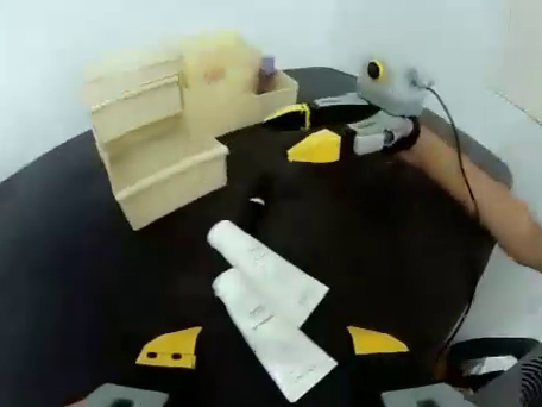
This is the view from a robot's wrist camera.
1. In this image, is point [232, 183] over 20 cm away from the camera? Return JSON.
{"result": true}
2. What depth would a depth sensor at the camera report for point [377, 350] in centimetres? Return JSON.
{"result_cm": 7.6}
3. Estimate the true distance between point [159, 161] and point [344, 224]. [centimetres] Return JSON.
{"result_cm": 25.7}
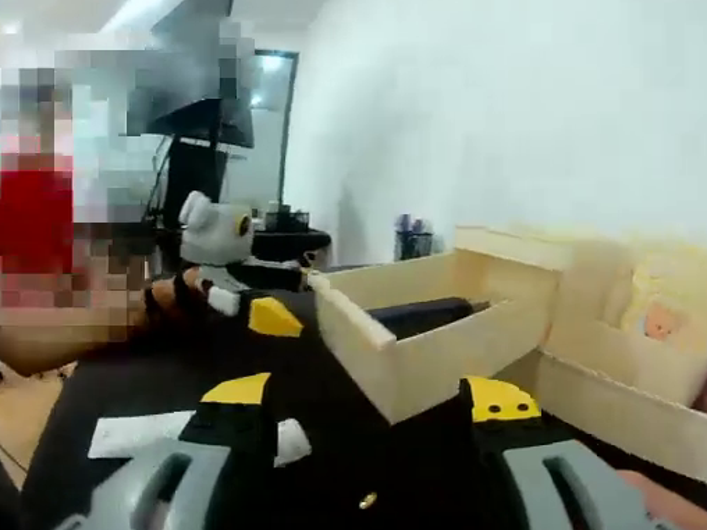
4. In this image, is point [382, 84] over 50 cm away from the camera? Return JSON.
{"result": true}
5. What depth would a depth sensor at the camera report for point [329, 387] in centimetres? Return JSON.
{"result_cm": 25.0}
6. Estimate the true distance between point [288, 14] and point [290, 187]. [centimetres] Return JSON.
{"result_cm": 143.0}
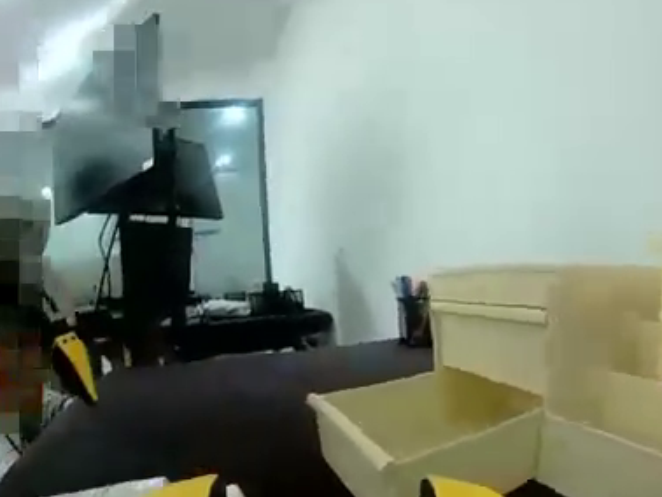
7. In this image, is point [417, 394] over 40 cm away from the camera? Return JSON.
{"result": false}
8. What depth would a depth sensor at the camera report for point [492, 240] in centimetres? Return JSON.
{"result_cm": 60.1}
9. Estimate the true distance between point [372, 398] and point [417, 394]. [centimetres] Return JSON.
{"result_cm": 4.6}
